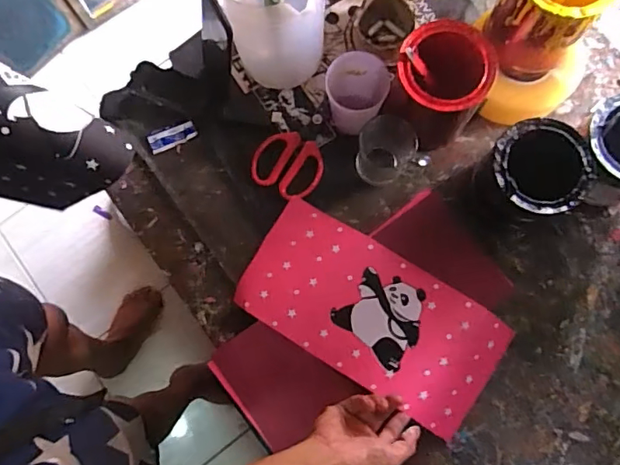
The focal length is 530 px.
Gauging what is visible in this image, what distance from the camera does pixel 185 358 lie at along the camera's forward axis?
133.5cm

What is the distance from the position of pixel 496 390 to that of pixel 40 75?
144.6 cm

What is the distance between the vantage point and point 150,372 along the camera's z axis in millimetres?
1313

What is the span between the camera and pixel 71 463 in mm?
550

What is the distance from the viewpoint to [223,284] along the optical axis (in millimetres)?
698

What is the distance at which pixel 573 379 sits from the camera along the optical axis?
0.67 m

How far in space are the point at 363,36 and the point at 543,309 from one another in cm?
43.0

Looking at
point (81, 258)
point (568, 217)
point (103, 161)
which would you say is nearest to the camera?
point (103, 161)

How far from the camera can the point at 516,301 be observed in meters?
0.68

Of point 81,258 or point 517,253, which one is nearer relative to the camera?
point 517,253

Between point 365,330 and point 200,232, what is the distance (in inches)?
10.15

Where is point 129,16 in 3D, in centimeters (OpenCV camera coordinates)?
(-51.1, -61.0, 148.8)

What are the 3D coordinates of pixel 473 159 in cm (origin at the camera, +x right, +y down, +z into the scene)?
(22.4, -10.1, 72.2)

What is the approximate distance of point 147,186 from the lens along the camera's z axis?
0.73 m

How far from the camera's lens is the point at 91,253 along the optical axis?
1.37m

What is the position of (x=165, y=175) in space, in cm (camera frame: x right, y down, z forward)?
(-20.0, -7.9, 73.0)

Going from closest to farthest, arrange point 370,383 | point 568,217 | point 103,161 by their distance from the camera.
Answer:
point 103,161
point 370,383
point 568,217

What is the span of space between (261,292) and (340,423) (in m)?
0.20

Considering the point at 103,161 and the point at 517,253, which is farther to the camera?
the point at 517,253

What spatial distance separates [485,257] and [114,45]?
1287mm

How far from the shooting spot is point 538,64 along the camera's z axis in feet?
2.14

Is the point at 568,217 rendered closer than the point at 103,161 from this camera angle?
No

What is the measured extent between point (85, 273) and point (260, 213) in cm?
84.0
